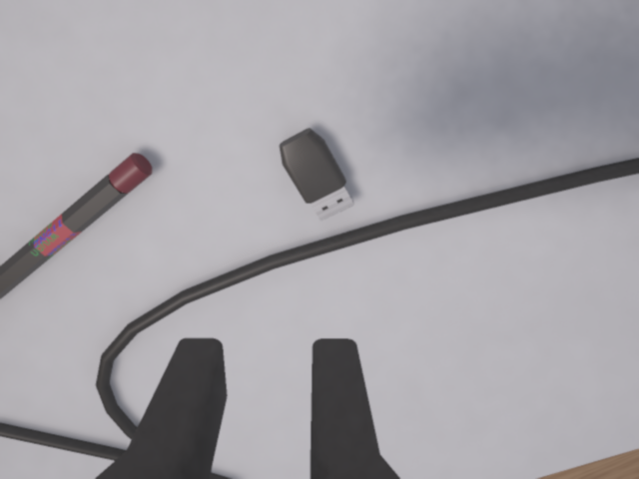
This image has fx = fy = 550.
**Between the point at 258,393 and the plug @ 316,173, what's the distance (cm)? Number only.**
11.6

**Tell me the distance from the viewpoint to the plug @ 316,173. Measure in cm. Number only.**
19.3

**Report the depth value at the point at 13,298. Measure in cm. Number only.**
22.4

**Estimate depth: the pencil @ 74,221. Measure in cm. Number only.**
19.8

**Which is nearer in depth, the point at 151,155 or the point at 258,393?**
point at 151,155

**How far is the point at 199,67 away from the pencil @ 74,221 (cm)? Number only.**
7.2

**farther from camera: the point at 359,254 or the point at 432,430?**
point at 432,430

